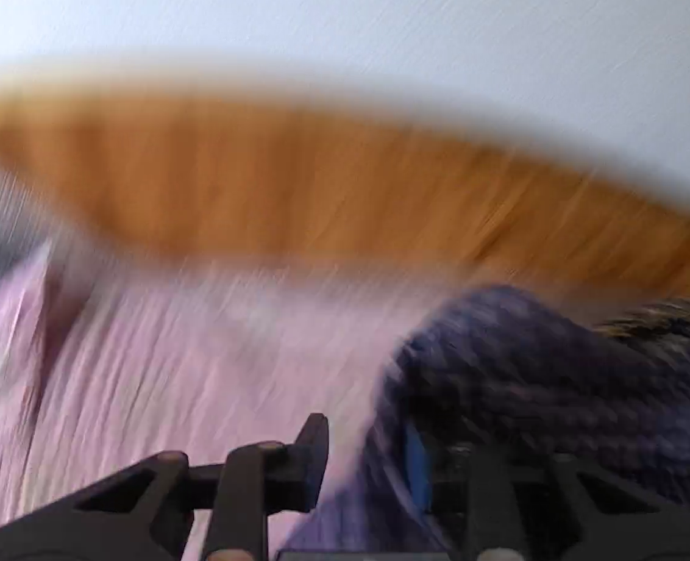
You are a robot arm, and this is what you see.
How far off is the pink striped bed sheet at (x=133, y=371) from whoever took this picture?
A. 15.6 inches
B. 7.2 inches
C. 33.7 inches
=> A. 15.6 inches
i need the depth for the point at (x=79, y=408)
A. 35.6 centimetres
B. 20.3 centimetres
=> A. 35.6 centimetres
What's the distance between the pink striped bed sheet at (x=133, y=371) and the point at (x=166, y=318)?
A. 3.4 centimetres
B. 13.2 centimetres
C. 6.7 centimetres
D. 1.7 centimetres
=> C. 6.7 centimetres
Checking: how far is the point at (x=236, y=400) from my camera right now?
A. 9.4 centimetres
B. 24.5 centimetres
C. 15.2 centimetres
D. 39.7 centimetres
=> D. 39.7 centimetres
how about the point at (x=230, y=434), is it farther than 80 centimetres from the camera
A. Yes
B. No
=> B. No
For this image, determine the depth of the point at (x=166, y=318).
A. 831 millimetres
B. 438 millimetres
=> B. 438 millimetres
